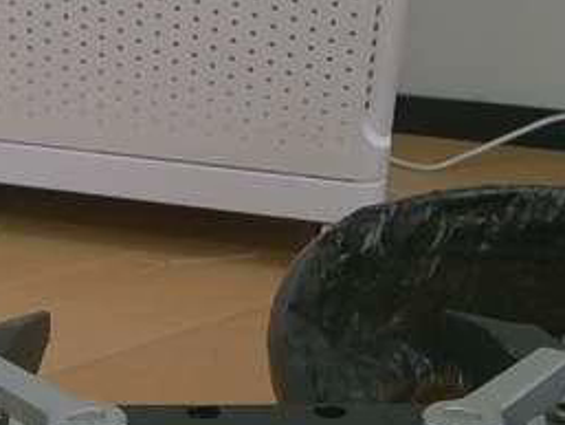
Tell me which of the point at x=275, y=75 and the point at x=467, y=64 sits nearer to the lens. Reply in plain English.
It's the point at x=275, y=75.
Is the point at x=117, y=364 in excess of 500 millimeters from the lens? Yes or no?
Yes.
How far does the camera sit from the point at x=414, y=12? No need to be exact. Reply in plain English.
Its depth is about 1208 millimeters.
